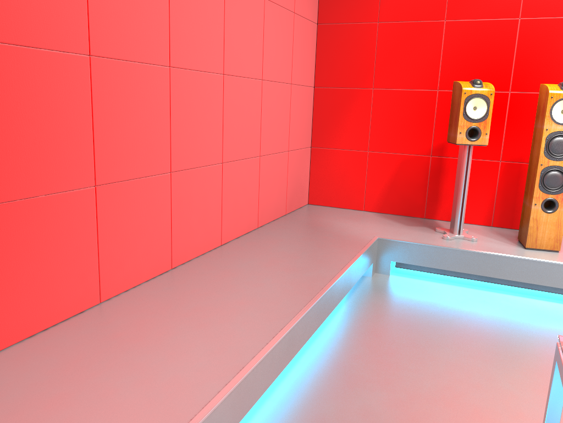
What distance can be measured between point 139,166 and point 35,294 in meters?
0.71

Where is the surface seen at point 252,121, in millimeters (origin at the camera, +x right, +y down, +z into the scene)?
(-186, -575, 3137)

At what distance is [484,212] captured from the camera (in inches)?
147

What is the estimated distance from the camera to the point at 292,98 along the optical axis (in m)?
3.70

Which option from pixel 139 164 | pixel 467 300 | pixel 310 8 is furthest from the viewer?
pixel 310 8

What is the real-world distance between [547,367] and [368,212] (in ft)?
6.72

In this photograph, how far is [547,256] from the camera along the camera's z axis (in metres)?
3.01

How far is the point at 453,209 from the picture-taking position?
3390 mm

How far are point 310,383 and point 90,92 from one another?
56.5 inches

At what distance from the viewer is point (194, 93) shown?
251 cm

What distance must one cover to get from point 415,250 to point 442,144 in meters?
1.03

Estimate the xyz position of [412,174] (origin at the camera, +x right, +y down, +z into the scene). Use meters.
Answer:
(1.05, -0.29, 3.89)

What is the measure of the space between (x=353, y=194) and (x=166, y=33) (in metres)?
2.30

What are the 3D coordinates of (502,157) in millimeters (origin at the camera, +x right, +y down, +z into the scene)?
(1635, -397, 3611)

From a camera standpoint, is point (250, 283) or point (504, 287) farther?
point (504, 287)

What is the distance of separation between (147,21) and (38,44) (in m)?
0.59

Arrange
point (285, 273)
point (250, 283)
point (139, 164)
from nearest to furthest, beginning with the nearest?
point (139, 164) < point (250, 283) < point (285, 273)

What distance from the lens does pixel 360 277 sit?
323 cm

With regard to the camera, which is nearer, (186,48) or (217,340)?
(217,340)

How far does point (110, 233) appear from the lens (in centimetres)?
206

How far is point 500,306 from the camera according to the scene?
2845 mm

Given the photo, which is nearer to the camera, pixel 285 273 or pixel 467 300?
pixel 285 273

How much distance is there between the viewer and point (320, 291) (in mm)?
2280
